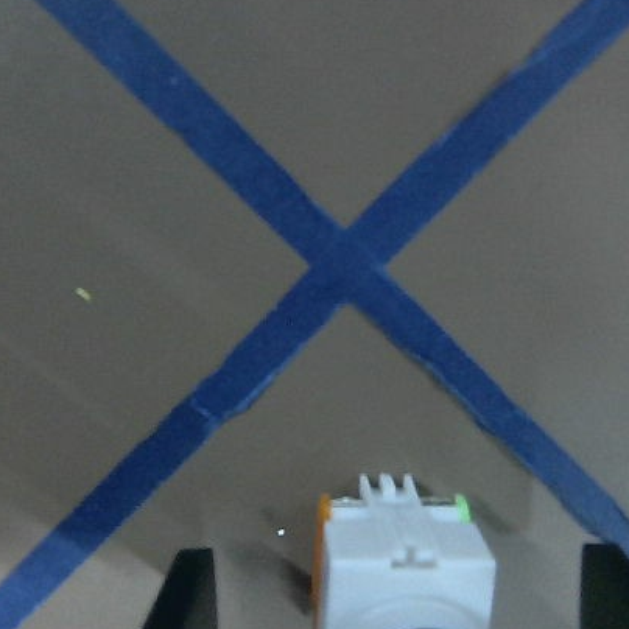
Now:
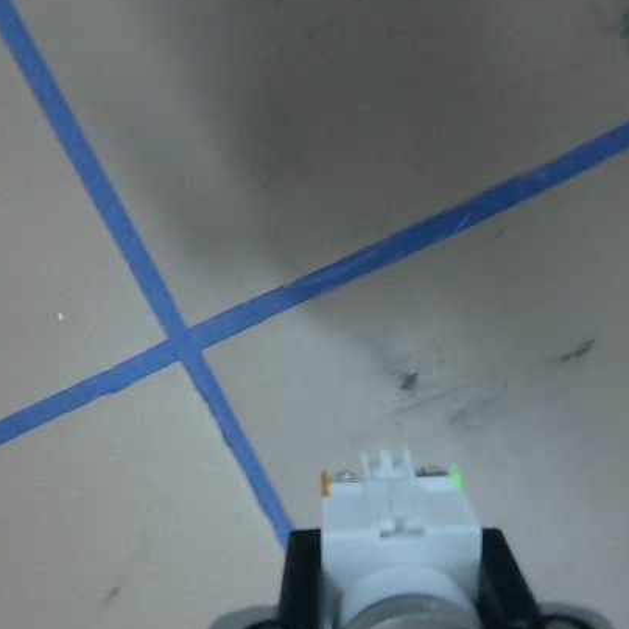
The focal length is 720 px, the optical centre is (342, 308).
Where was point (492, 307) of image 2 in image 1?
out of view
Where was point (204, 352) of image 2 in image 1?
[387, 270]
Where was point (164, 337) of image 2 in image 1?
[299, 267]
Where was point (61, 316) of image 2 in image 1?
[82, 292]
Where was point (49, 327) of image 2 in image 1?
[69, 328]
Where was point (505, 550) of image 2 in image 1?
on the gripper
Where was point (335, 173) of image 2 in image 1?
out of view
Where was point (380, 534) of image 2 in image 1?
moved
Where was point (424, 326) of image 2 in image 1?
out of view
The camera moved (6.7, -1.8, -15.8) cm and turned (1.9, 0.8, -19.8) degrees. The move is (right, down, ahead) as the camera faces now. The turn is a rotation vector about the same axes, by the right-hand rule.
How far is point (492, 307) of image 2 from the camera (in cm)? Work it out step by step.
Match in image 1: out of view, so can't triangulate
Depth by eye ≈ 30.8 cm
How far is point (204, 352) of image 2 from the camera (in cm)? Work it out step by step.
Match in image 1: (387, 270)
Lens distortion: small
With the camera's turn undone = (387, 270) rotated by (-1.9, -0.8, 19.8) degrees = (383, 309)
Parallax in x = 383 − 204 = 179 px
Pixels from centre = 383 − 342 = 41 px
Depth = (focal length × move right − pixels from centre × move ahead) ÷ parallax = (720 × 6.7 − 41 × (-15.8)) ÷ 179 = (4824 − (-647.8)) ÷ 179 = 5471.8 ÷ 179 = 30.6 cm
